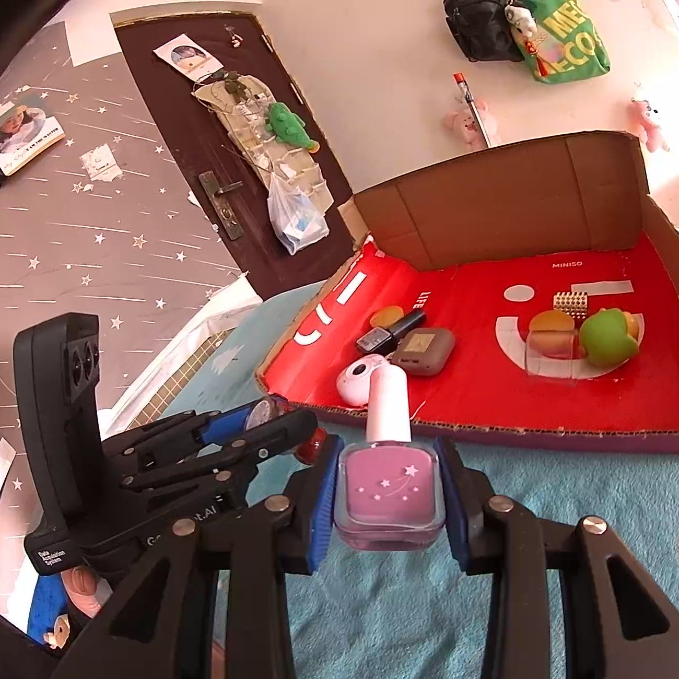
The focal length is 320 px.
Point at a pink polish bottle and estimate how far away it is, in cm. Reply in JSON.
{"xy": [390, 496], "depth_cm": 9.3}
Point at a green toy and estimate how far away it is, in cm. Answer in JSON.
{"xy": [282, 121], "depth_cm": 90.0}
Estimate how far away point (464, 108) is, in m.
0.918
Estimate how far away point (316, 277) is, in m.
1.212
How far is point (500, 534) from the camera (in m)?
0.070
